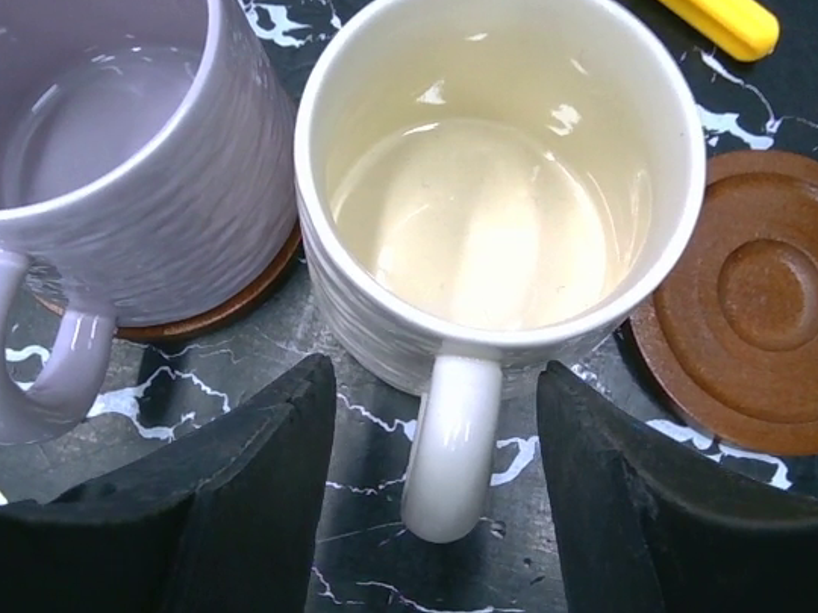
Operator: To back off from the lilac mug, should the gripper slide right or left?
Robot: right
Operator: To reach the brown wooden coaster near <779, 327>, does the lilac mug need to go left or right, judging by the image?
Robot: right
Operator: Is it true that advancing the gripper 0.066 metres would make its fingertips overshoot the lilac mug?
Robot: no
Operator: Would a 0.03 metres forward shift leave the gripper's fingertips beyond the brown wooden coaster near <779, 327>?
Robot: no
